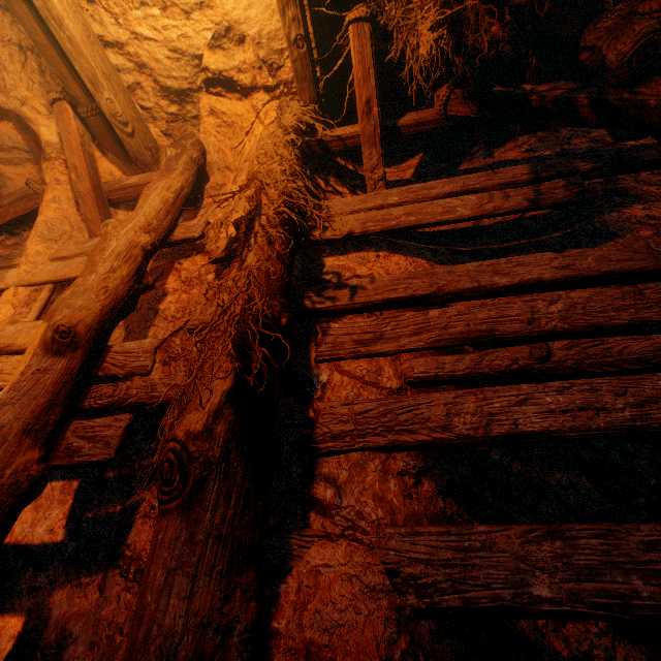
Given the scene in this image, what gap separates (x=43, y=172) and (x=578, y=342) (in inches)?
174

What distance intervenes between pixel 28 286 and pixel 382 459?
126 inches

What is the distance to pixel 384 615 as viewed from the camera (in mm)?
1021

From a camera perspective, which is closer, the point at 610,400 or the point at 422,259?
the point at 610,400

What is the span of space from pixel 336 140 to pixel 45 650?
3.56m

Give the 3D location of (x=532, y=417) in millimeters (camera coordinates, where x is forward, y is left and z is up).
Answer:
(1341, -819, -354)

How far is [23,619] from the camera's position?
1.60 m

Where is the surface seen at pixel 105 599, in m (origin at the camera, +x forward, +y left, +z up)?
(1.48, 1.01, -1.21)

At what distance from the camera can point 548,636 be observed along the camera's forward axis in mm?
1202

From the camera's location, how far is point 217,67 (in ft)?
9.80

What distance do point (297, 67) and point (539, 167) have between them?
200 cm

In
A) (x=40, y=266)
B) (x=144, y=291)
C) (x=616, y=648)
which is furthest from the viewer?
(x=40, y=266)

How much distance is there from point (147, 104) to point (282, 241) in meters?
2.55

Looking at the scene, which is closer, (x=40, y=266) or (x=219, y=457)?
(x=219, y=457)

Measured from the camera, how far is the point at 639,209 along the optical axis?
91.2 inches

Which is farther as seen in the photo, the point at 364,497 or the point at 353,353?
the point at 353,353

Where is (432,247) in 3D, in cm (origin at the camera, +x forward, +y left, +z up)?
(261, -80, 66)

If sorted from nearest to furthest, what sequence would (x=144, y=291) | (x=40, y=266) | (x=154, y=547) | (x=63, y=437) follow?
(x=154, y=547) < (x=63, y=437) < (x=144, y=291) < (x=40, y=266)

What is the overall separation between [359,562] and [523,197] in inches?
91.3

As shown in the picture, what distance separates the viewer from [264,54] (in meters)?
2.95

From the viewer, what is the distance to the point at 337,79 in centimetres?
279

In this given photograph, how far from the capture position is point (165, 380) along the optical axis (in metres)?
1.80

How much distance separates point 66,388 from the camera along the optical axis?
1694 mm
